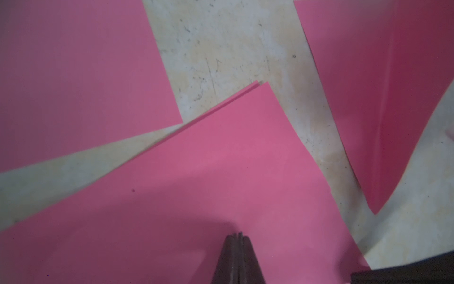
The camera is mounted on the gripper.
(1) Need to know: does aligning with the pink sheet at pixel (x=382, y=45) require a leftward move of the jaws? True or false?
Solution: false
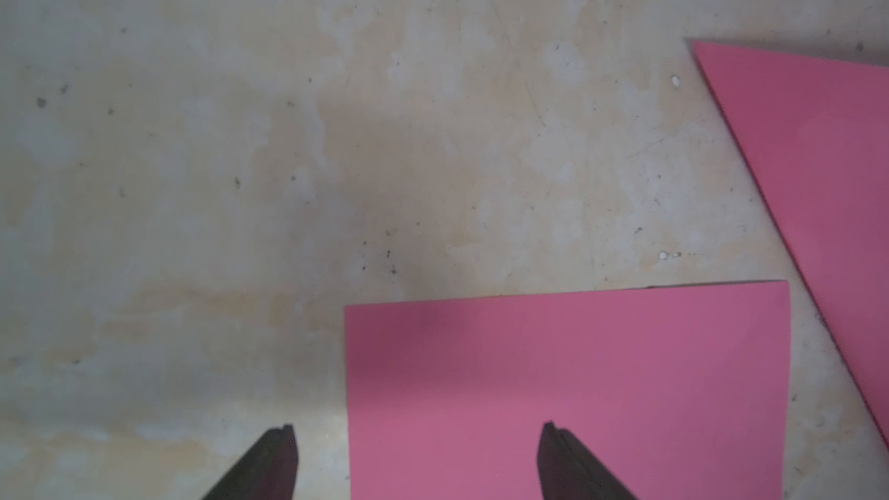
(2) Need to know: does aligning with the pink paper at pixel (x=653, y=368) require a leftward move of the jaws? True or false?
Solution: false
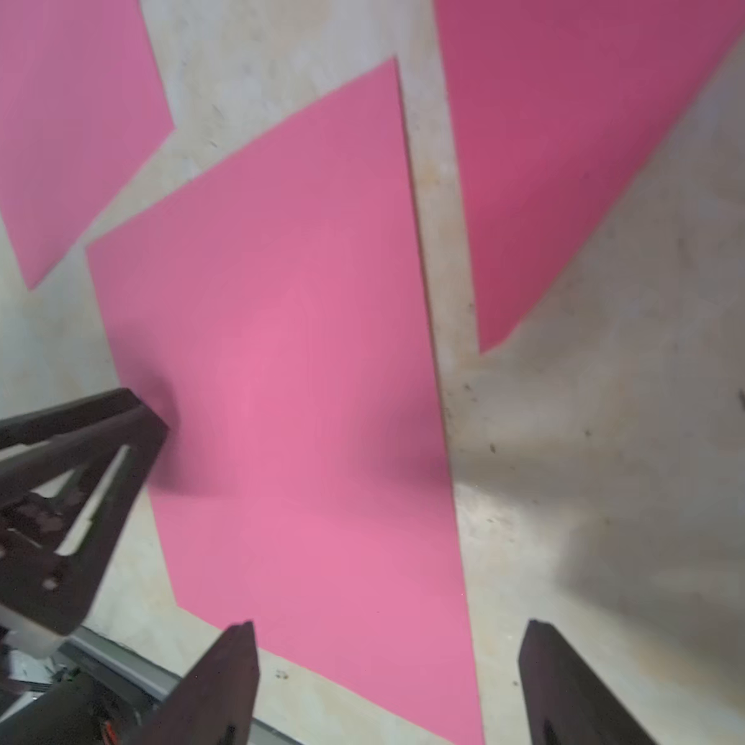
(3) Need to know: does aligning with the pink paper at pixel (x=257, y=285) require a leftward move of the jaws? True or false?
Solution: true
